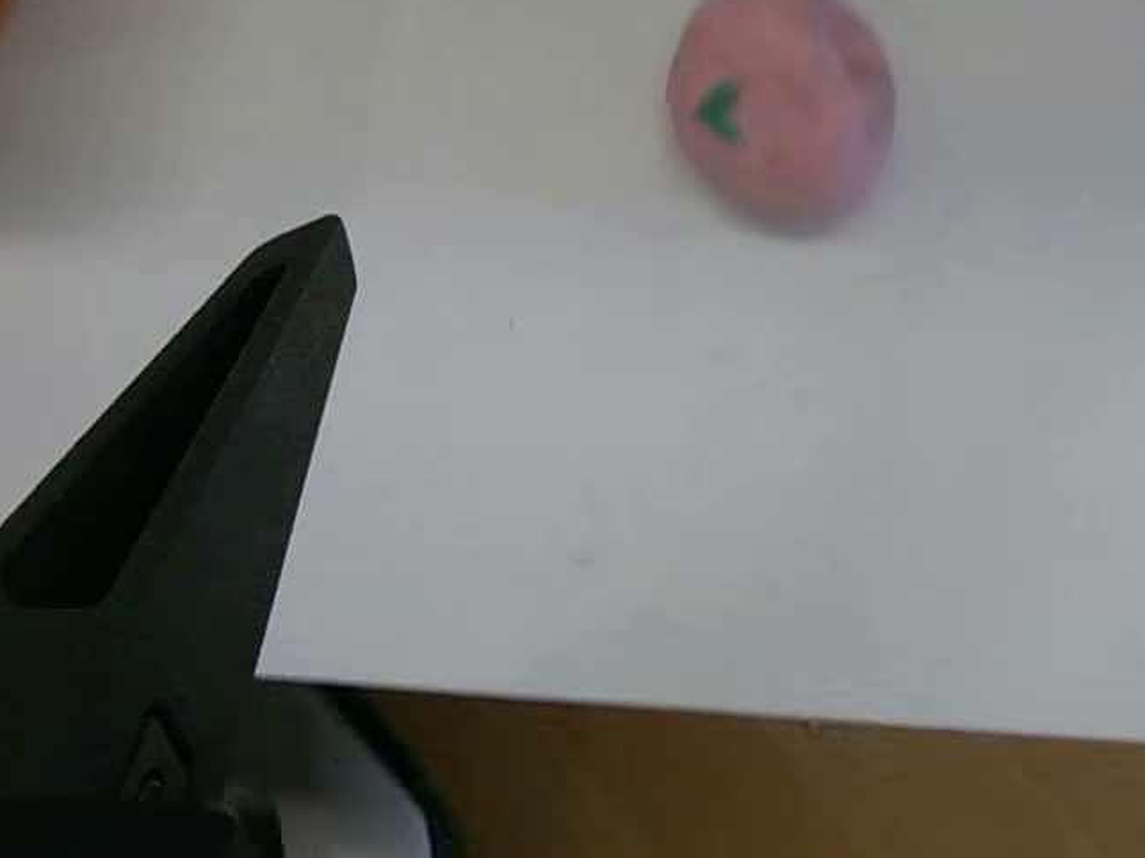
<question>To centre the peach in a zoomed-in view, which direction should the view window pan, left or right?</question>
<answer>right</answer>
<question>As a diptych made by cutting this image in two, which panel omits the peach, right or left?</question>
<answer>left</answer>
